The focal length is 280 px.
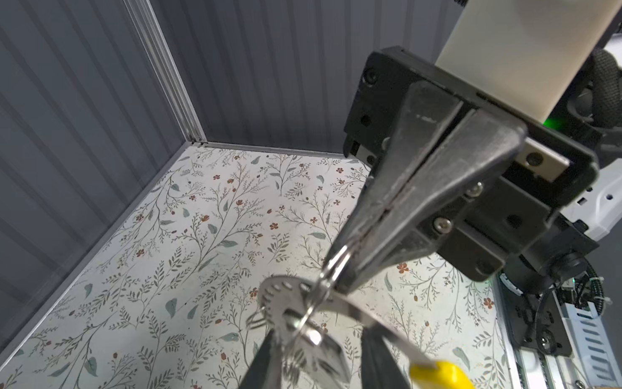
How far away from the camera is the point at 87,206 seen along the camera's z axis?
0.58m

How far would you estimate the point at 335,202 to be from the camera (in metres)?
0.59

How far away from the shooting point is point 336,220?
55.7cm

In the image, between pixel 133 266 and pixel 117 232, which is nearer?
pixel 133 266

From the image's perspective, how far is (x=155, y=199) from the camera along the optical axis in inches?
25.67

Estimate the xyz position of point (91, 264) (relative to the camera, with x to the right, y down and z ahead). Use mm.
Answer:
(-410, 121, 550)

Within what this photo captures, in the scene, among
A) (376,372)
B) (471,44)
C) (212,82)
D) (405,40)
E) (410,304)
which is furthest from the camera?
(212,82)

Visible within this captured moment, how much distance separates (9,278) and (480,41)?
0.69 m

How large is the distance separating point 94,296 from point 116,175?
0.800 ft

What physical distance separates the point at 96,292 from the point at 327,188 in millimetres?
454

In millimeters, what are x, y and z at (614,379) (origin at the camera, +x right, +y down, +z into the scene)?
(377, 215, 347)

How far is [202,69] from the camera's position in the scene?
0.69m

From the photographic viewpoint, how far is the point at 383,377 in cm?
7.2

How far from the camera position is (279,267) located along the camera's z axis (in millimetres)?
503

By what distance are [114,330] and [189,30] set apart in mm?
571

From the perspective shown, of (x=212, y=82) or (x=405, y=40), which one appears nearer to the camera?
(x=405, y=40)

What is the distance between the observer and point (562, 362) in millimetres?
365
